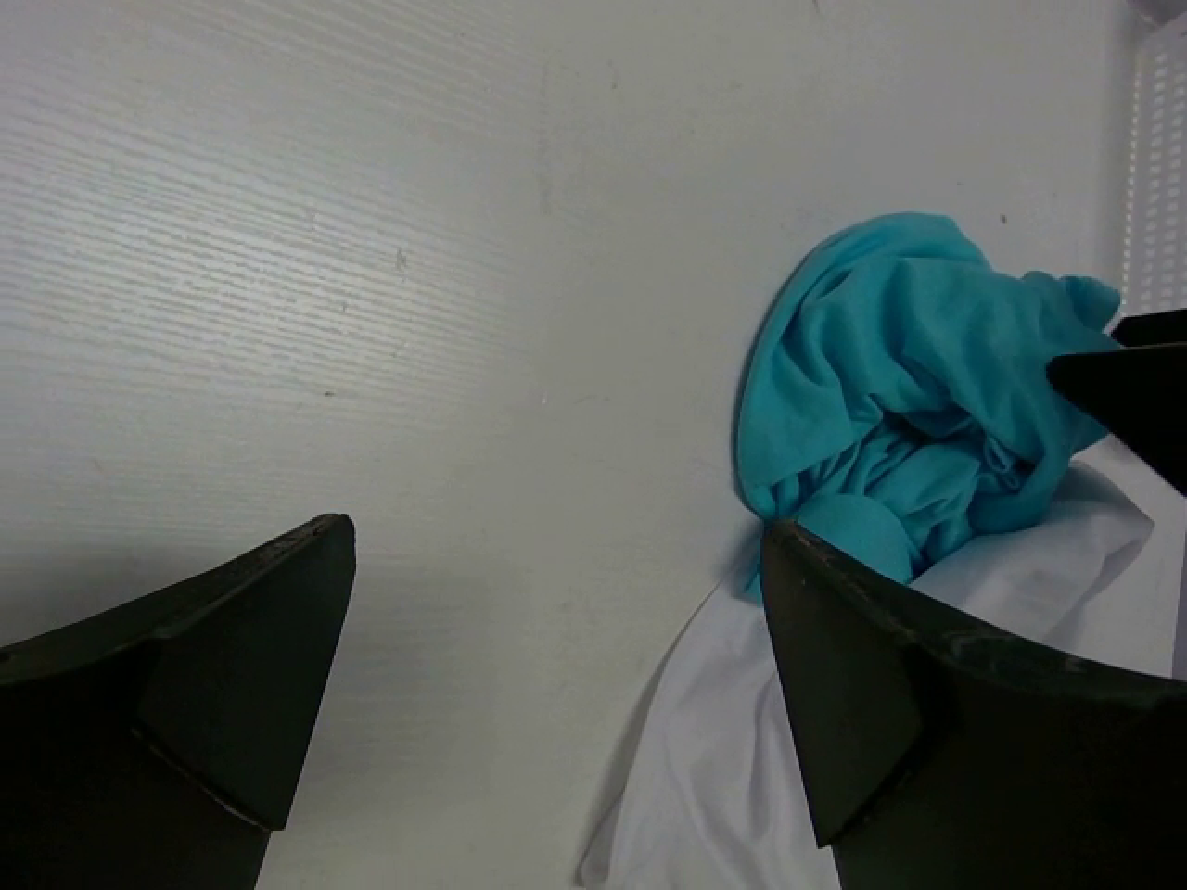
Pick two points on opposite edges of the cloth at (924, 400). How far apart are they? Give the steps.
Real size: about 14.7 cm
Endpoints: (759, 331), (1069, 461)
Size in the image = sqrt((1069 - 759)^2 + (461 - 331)^2) = 336 px
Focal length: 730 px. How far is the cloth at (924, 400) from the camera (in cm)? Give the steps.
Distance from the camera = focal length * real size / size in the image = 730 * 14.7 / 336 = 31.9 cm
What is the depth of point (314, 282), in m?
0.232
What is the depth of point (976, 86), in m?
0.441
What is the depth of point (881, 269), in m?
0.340
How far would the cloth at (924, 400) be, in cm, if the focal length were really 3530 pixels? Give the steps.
Distance from the camera = focal length * real size / size in the image = 3530 * 14.7 / 336 = 154.4 cm
